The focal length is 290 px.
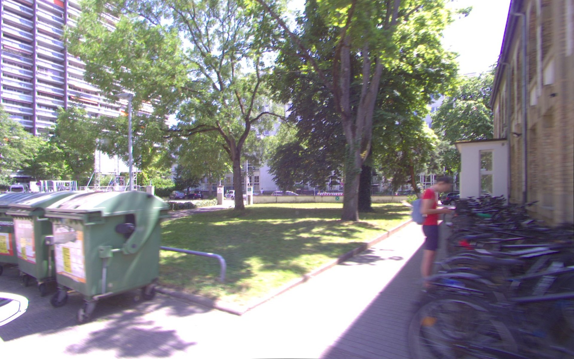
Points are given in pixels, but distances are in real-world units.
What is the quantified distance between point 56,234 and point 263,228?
22.4 ft

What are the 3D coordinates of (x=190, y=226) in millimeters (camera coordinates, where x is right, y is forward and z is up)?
(-3521, 10705, -1464)

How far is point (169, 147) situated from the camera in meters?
17.8

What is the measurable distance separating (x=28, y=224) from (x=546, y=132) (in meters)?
11.2

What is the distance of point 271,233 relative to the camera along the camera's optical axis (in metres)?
8.95

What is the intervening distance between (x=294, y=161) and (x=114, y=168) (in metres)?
21.7

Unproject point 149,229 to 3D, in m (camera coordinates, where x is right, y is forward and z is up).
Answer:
(-1.76, 3.74, -0.55)

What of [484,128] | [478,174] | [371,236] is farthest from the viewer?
[484,128]

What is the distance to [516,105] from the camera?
12.3m

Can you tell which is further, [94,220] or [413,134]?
[413,134]

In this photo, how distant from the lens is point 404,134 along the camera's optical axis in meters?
21.8

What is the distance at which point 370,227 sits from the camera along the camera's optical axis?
32.9 ft

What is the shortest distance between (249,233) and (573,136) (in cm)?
762

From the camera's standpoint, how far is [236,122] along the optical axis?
15.3 meters

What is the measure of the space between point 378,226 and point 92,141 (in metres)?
12.1

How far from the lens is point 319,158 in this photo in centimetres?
1743

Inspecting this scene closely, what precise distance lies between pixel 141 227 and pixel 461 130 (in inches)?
1327

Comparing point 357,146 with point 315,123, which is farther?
point 315,123

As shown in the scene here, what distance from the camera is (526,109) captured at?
9826 mm

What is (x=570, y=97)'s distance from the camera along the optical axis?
5639 millimetres

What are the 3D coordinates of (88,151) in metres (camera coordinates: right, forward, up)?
(-9.65, 14.25, 1.55)

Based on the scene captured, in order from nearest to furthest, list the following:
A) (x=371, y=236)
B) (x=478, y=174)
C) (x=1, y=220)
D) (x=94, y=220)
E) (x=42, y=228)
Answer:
(x=94, y=220) → (x=42, y=228) → (x=1, y=220) → (x=371, y=236) → (x=478, y=174)

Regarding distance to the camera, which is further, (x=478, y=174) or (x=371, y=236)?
(x=478, y=174)
